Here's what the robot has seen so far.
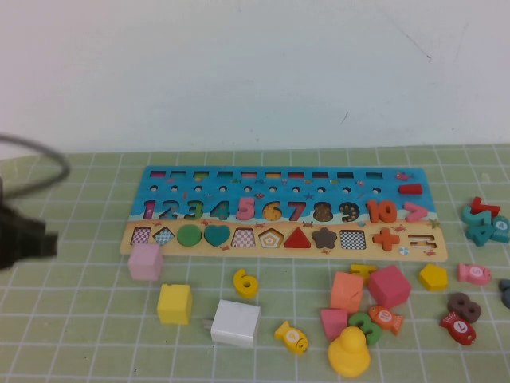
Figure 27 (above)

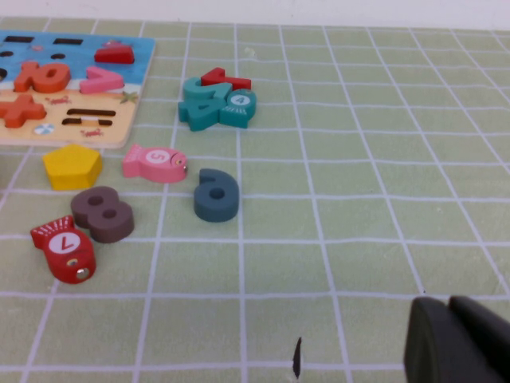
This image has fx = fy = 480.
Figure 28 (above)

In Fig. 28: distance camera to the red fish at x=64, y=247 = 30 cm
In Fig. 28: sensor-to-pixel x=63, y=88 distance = 46 cm
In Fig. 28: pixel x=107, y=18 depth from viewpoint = 60 cm
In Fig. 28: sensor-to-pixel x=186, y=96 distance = 46 cm
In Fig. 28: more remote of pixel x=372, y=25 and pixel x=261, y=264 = Pixel x=372, y=25
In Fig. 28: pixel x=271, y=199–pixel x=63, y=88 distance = 23 cm
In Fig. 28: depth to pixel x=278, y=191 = 39 cm
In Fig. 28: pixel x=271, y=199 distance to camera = 38 cm
